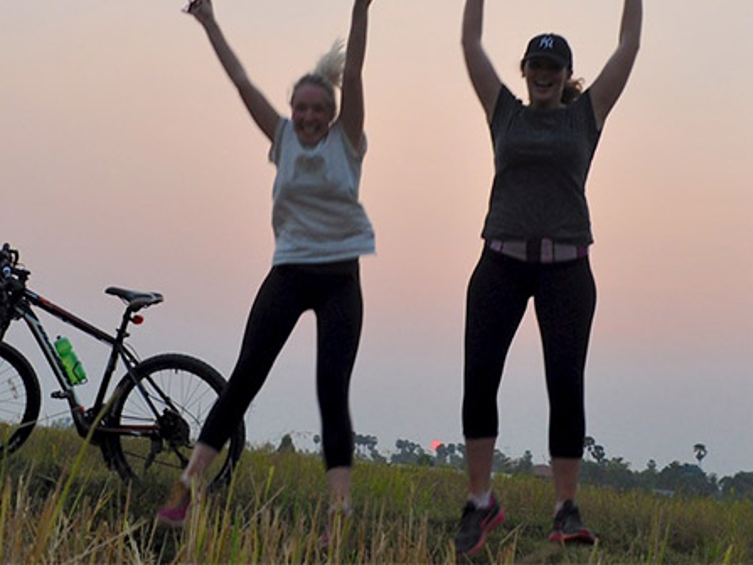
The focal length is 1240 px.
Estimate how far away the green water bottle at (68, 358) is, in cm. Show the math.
Opposite edges: (57, 336), (81, 384)
Actual size ≈ 33.3 cm
Apparent size = sqrt((81 - 57)^2 + (384 - 336)^2) = 54 px
Depth = focal length * actual size / apparent size = 1240 * 33.3 / 54 = 764.7 cm
